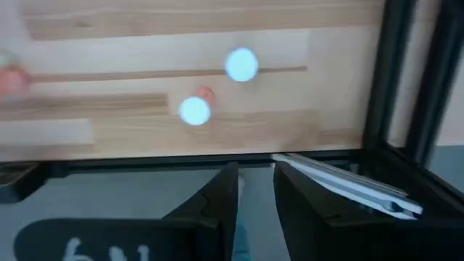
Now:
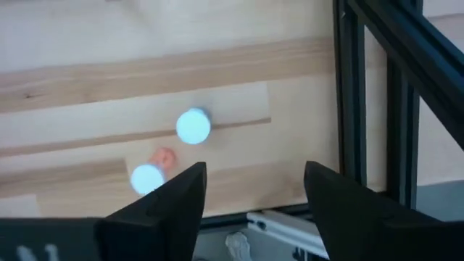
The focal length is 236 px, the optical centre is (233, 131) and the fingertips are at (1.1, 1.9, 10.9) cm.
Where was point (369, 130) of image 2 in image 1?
[401, 87]
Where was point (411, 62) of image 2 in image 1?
out of view
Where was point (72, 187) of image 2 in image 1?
[122, 115]
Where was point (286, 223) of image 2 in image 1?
[309, 165]
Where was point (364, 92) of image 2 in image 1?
[405, 47]
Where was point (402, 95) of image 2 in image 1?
[445, 52]
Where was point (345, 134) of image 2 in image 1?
[376, 89]
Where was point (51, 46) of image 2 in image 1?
out of view
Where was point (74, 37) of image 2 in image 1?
out of view
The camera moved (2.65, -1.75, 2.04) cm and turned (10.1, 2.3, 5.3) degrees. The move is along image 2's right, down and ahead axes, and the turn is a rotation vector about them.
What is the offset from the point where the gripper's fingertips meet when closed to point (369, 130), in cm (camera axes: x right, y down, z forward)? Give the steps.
In image 1: (401, 87)
Lens distortion: small, but there's too little parallax to triangulate reliably
Estimated depth ≈ 25.2 cm
Right of the camera ≈ 14.7 cm
Down from the camera ≈ -0.1 cm
From the fingertips = (right, down, depth) - fingertips = (14.7, -0.1, 25.2) - (1.1, 1.9, 10.9) = (13.6, -2.0, 14.3) cm
If I closed now, would that point be between the fingertips? no
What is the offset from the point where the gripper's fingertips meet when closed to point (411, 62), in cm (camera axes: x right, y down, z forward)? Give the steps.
In image 1: out of view, so can't triangulate
Estimated depth ≈ 14.5 cm
Right of the camera ≈ 11.1 cm
Down from the camera ≈ -4.3 cm
From the fingertips = (right, down, depth) - fingertips = (11.1, -4.3, 14.5) - (1.1, 1.9, 10.9) = (10.0, -6.2, 3.6) cm
If I closed now, would that point be between the fingertips? no
